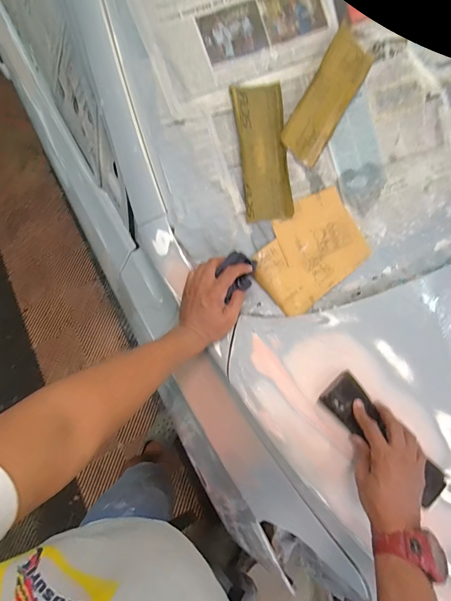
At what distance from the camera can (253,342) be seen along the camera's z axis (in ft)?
1.807

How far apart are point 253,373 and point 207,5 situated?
62.3 centimetres

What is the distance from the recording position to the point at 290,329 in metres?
0.560

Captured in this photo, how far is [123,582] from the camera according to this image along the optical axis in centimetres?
26.9

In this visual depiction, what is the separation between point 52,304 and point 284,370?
141.1 centimetres

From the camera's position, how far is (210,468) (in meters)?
0.671

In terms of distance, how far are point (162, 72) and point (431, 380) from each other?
0.692 metres

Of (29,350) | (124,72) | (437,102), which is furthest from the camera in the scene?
(29,350)

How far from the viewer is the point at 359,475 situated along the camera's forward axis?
0.468 meters

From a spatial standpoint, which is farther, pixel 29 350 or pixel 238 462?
pixel 29 350

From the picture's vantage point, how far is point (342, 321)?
1.856 ft

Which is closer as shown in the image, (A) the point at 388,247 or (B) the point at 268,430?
(B) the point at 268,430

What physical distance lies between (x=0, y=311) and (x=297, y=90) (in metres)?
1.625

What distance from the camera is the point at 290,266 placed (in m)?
0.588

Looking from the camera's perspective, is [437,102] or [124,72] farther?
[437,102]

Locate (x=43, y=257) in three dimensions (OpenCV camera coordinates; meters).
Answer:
(-0.924, -0.220, 1.602)

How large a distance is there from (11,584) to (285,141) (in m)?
0.643

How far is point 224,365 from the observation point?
55.0 cm

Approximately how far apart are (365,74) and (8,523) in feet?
2.583

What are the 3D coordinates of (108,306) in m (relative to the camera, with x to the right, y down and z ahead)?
(-0.582, 0.029, 1.574)

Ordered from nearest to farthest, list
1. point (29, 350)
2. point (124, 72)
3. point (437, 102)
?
point (124, 72) → point (437, 102) → point (29, 350)

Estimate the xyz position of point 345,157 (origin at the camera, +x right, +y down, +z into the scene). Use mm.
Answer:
(228, -272, 597)

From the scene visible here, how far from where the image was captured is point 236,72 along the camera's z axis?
541 millimetres
